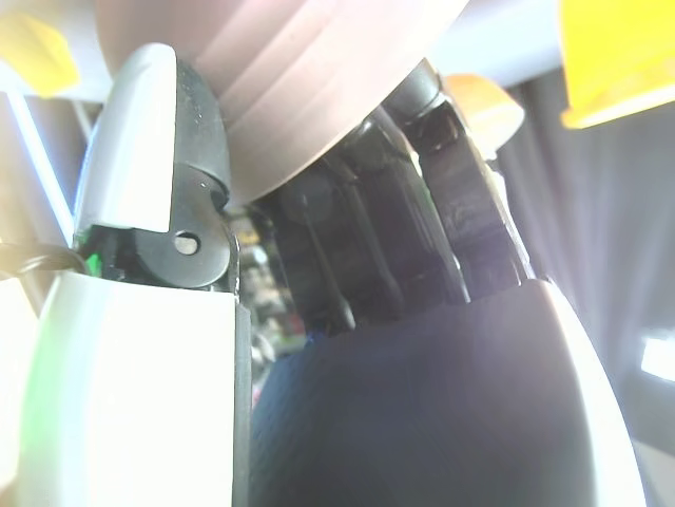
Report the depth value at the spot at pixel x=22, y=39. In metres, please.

0.176 metres.

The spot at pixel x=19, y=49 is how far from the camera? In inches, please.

7.0 inches.

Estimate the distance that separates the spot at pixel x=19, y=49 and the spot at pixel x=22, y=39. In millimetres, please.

6 millimetres.

